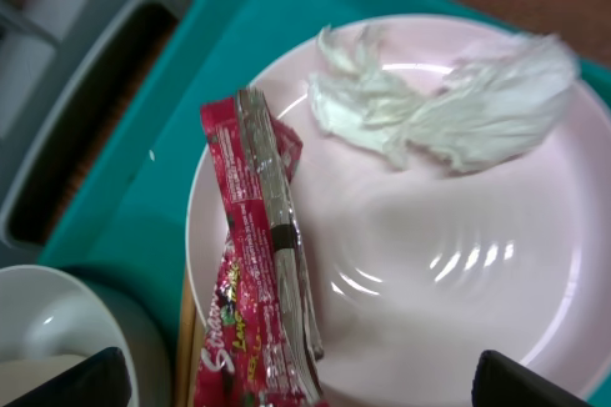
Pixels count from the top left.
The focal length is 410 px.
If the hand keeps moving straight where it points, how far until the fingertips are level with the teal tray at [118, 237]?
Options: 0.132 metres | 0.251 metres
0.132 metres
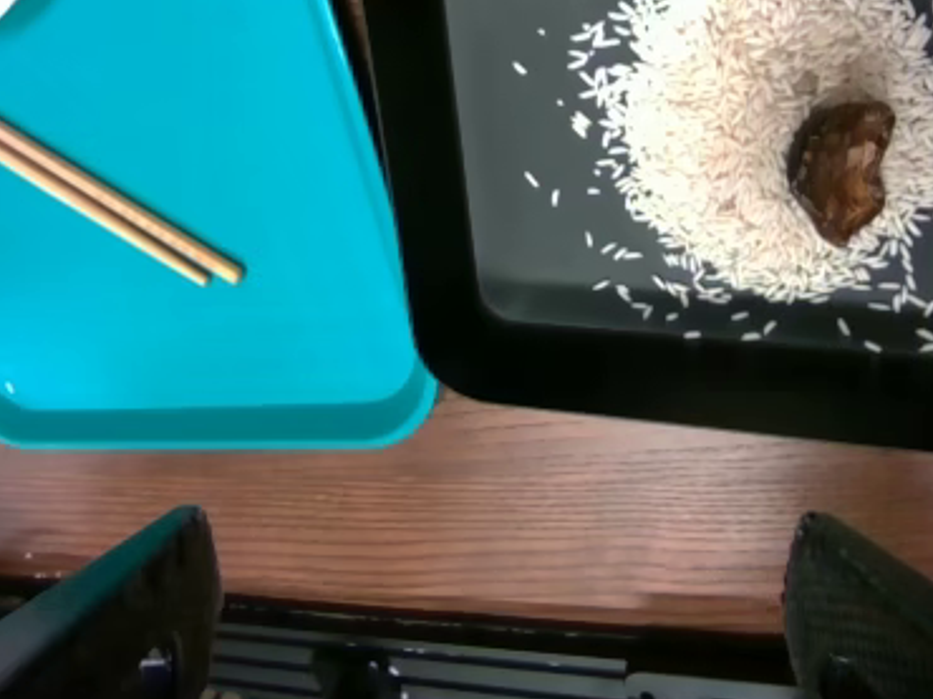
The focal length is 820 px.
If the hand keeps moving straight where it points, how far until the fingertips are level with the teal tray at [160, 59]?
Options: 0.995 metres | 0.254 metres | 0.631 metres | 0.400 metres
0.254 metres
